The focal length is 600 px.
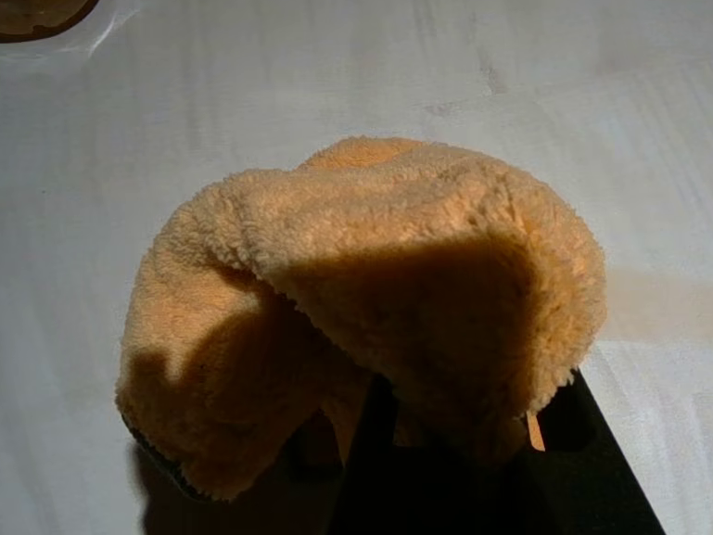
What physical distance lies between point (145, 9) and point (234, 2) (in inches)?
1.28

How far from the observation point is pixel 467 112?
235 millimetres

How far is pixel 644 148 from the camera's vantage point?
237 millimetres

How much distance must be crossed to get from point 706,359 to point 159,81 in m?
0.229

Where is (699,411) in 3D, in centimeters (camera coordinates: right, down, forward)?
(12.9, 5.4, 21.3)

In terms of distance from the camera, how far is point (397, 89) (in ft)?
0.769

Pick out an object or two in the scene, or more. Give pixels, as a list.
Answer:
- cloth (370, 293)

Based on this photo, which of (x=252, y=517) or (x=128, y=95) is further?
(x=128, y=95)

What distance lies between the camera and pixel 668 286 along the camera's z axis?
0.224m

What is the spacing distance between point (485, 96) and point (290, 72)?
7.6 cm

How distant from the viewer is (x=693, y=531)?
202 millimetres

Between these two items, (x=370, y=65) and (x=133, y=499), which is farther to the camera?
(x=370, y=65)

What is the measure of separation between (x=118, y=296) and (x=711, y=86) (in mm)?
250

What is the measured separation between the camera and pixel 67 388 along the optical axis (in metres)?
0.200

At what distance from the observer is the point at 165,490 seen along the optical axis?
0.637 ft

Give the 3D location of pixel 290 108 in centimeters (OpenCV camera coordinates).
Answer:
(-2.4, -5.9, 22.9)

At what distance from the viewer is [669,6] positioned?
0.255 metres
